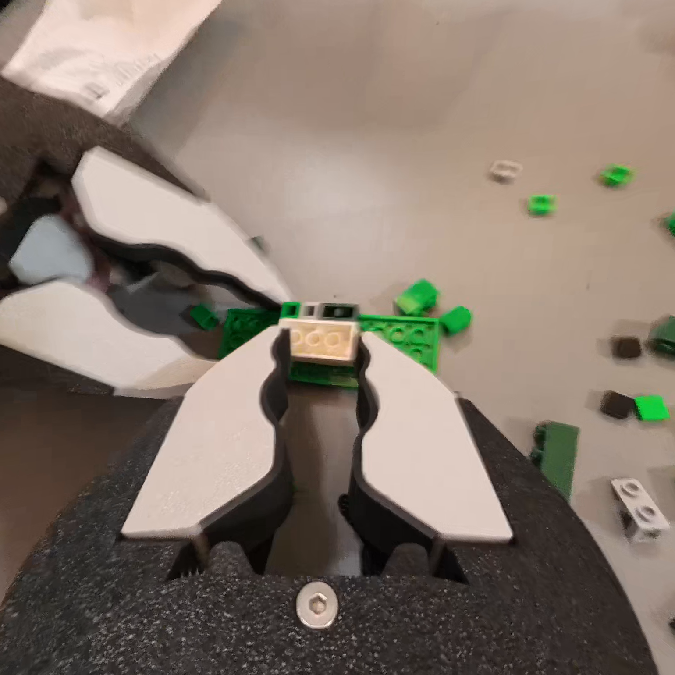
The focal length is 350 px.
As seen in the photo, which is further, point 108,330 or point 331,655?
point 108,330

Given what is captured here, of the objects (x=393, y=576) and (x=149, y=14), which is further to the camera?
(x=149, y=14)

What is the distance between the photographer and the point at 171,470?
0.069 meters

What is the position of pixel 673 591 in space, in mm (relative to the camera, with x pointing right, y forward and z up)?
(103, 109, -79)

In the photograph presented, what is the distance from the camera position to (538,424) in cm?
13.0

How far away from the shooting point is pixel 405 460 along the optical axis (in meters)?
0.075

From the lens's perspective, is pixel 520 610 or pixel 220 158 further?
pixel 220 158

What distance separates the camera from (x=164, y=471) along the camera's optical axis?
6.9 centimetres

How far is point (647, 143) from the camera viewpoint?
0.547 feet

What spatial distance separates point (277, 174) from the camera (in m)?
0.201

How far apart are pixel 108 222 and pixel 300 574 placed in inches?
5.74

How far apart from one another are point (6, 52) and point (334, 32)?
0.293 meters

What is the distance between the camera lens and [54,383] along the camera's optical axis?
0.109 meters

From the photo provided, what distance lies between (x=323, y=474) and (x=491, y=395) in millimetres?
73

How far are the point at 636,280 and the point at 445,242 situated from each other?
0.243 feet

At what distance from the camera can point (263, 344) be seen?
11.2 cm

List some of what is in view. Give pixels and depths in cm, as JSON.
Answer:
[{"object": "white paper bag", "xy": [119, 36], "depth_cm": 24.7}, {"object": "cream brick", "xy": [324, 343], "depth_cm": 13.5}]

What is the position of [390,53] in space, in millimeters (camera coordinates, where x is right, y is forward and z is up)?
(29, 217, 161)
